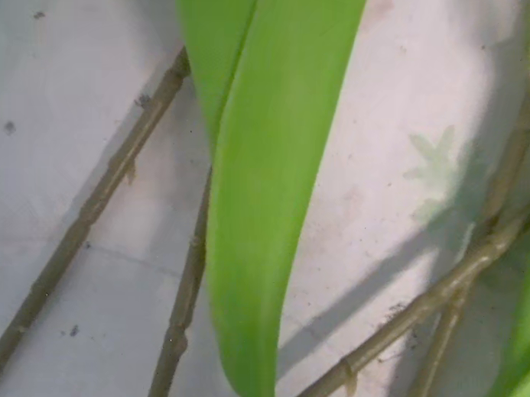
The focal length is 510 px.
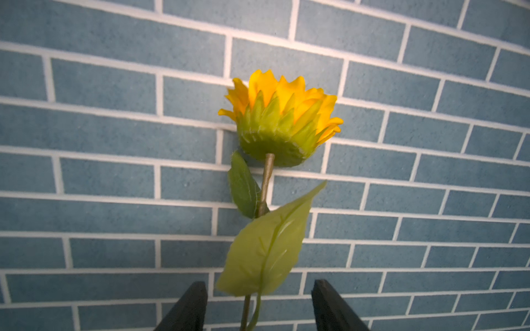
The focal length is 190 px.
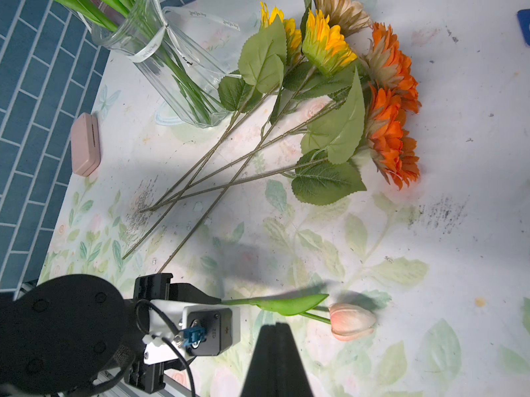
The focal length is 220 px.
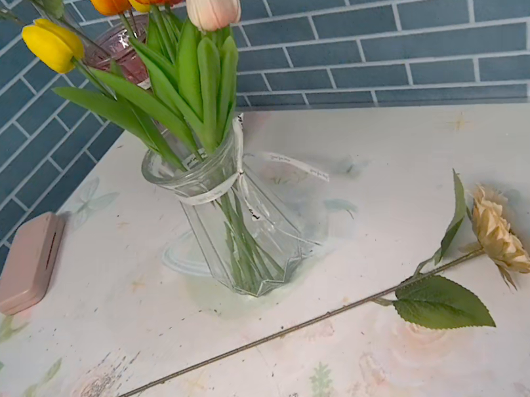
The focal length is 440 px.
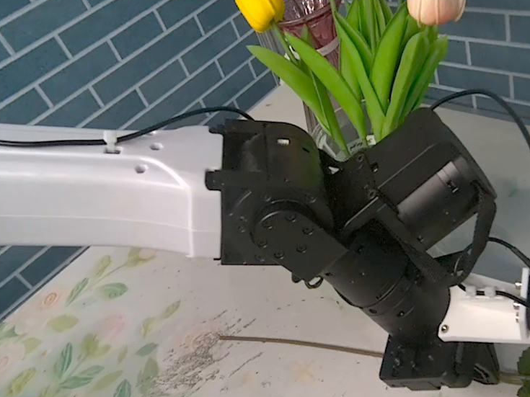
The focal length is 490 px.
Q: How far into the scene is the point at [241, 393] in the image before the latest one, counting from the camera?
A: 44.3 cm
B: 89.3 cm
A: A: 44.3 cm
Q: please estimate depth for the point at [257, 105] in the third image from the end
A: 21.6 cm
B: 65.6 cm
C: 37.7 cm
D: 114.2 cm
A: C: 37.7 cm
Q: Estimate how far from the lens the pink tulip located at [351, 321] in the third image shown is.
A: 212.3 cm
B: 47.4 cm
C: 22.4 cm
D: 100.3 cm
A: C: 22.4 cm
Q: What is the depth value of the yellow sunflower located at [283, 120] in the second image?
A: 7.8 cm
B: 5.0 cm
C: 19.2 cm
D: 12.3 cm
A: D: 12.3 cm
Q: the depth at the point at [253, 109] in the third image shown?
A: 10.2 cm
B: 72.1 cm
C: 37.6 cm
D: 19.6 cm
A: C: 37.6 cm
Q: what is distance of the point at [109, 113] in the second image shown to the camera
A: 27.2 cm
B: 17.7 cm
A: B: 17.7 cm
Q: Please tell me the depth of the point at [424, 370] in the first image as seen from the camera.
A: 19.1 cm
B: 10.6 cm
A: B: 10.6 cm
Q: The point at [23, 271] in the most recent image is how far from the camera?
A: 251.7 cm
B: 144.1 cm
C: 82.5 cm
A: C: 82.5 cm
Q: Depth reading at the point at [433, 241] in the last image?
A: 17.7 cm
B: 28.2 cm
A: B: 28.2 cm
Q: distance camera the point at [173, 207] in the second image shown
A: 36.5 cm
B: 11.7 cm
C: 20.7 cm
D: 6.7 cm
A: C: 20.7 cm
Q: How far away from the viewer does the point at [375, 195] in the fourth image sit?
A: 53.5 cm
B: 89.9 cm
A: A: 53.5 cm
